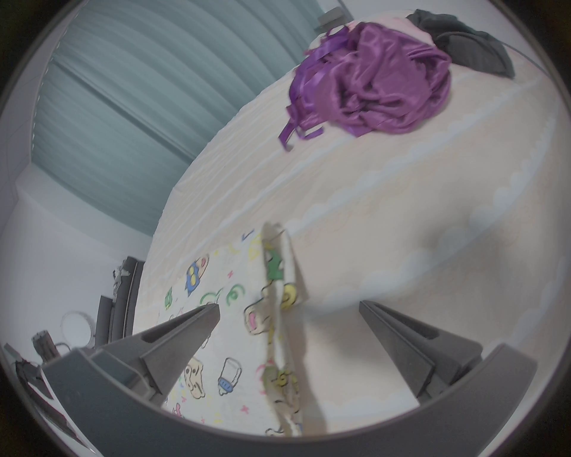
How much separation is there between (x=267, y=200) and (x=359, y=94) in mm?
156

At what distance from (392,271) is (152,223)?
2519 millimetres

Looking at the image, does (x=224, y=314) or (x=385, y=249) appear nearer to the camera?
(x=385, y=249)

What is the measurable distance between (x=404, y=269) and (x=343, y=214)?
0.063 metres

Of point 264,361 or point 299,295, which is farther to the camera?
point 299,295

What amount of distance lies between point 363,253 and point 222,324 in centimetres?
13.0

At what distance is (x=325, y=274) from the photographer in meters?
0.112

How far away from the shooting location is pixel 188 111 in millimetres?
947

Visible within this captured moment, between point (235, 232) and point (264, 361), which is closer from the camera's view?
point (264, 361)

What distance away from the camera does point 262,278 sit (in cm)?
11.6

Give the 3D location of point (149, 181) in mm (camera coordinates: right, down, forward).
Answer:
(-1471, -511, 1290)

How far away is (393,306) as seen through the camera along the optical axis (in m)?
0.076

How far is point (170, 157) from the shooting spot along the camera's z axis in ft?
3.926

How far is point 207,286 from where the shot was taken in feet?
0.466

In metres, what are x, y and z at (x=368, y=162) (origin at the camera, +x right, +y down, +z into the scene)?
(0.078, -0.062, 0.127)

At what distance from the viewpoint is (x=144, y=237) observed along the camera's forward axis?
1.798 meters

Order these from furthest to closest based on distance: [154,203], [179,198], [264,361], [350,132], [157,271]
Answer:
[154,203] > [179,198] > [157,271] > [350,132] > [264,361]

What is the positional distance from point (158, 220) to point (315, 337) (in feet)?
7.774

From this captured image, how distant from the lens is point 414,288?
0.072 m

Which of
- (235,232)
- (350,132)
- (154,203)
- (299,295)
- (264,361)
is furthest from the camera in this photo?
(154,203)

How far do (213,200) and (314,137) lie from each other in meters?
0.245

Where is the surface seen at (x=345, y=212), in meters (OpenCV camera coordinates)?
(0.050, -0.013, 0.122)

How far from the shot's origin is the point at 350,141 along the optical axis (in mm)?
152
